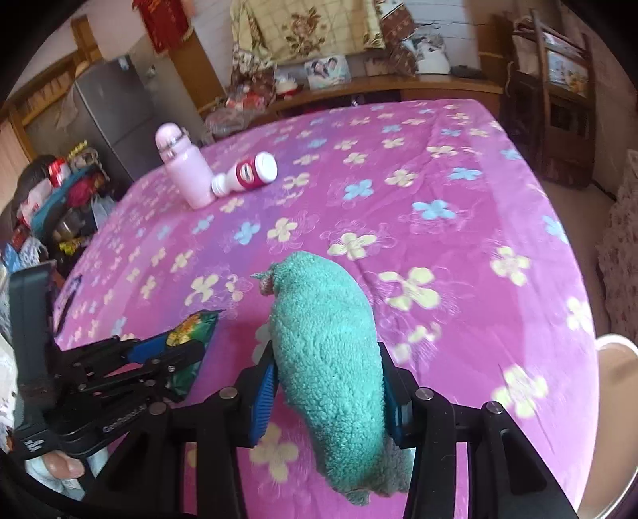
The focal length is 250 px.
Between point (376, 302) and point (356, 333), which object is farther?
point (376, 302)

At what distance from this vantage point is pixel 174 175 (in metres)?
0.323

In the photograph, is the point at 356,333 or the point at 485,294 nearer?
the point at 356,333

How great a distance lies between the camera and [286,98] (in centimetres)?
110.8

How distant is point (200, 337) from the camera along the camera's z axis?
17.3 cm

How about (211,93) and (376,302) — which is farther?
(211,93)

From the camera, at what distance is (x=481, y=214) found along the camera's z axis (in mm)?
200

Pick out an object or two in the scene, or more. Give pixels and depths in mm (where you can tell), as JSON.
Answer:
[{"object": "packet", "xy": [185, 336], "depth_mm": 168}, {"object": "teal fluffy cloth", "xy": [327, 351], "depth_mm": 87}, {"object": "grey fridge", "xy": [115, 112]}]

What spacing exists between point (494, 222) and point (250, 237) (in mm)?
266

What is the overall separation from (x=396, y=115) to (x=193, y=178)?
1.374 feet

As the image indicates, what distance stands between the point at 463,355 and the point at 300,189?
0.273 metres

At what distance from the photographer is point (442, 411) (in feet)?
0.208

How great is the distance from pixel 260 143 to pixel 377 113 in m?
0.287

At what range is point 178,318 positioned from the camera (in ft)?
0.771

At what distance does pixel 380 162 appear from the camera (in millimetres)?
303

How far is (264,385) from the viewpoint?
0.084 m

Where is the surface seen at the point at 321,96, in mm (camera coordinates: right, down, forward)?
(-8, -990, 1041)

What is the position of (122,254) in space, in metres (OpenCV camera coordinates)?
(-0.463, -0.062, 0.424)
